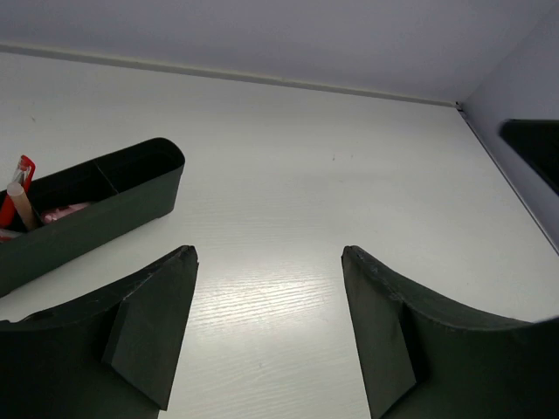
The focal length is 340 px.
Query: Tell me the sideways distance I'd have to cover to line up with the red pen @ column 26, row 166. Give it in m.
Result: Left: 0.218 m.
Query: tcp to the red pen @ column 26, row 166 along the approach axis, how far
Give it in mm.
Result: Approx. 139 mm.
